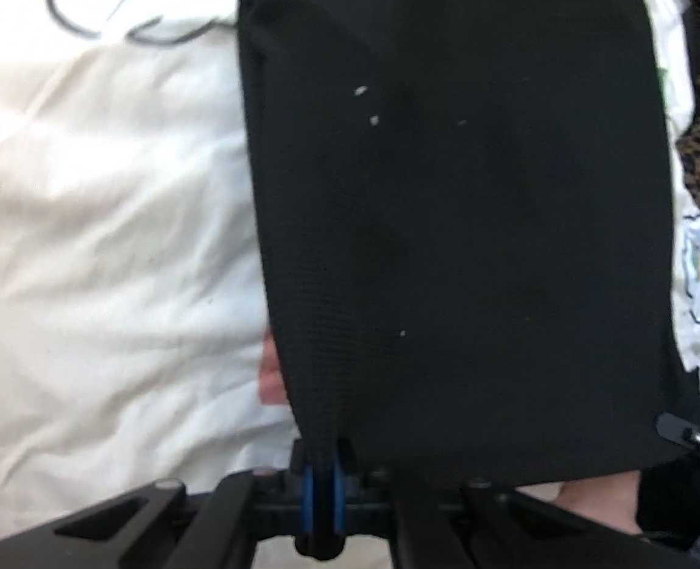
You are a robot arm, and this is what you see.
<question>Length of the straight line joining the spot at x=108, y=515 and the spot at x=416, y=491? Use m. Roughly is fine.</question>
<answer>Estimated: 0.07 m.</answer>
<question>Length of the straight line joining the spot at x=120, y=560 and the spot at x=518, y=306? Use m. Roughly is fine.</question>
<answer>Estimated: 0.21 m.</answer>
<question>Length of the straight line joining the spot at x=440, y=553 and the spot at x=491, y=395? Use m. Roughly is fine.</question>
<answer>Estimated: 0.16 m.</answer>
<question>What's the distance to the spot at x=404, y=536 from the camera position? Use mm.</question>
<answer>The depth is 67 mm.</answer>
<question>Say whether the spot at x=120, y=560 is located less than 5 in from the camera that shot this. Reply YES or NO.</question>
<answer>YES</answer>
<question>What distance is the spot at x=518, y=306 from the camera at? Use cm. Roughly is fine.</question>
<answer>22 cm, roughly.</answer>
